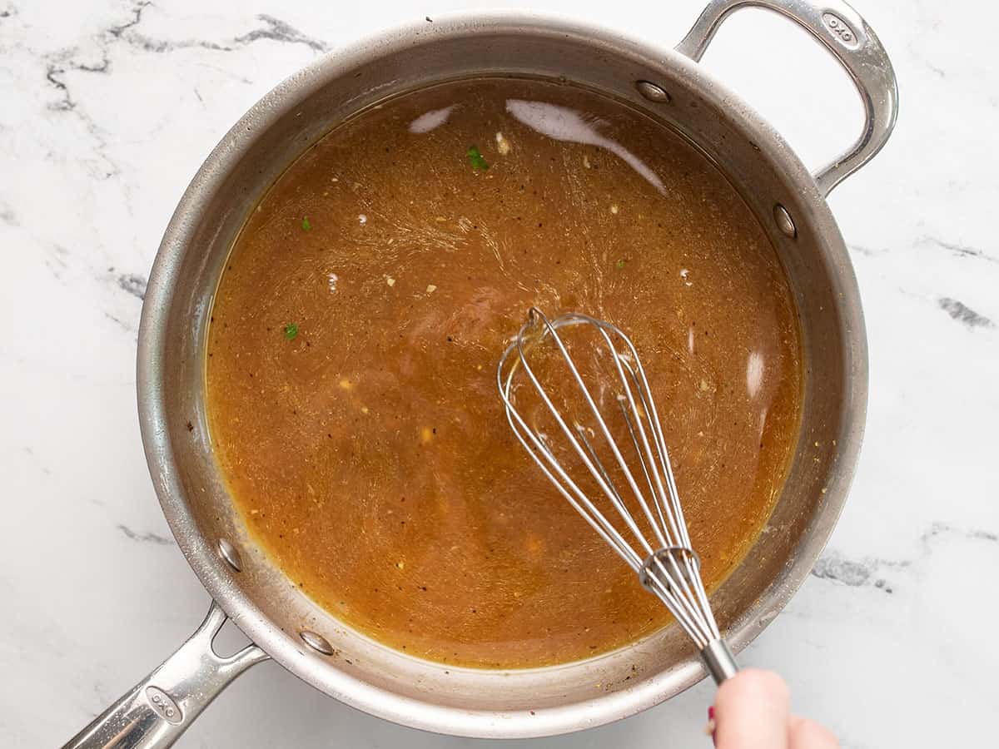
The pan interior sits 21.2 inches from the camera.
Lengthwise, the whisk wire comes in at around 6.1 inches.
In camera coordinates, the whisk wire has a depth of 21.2 inches.
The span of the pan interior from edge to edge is 10.6 inches.
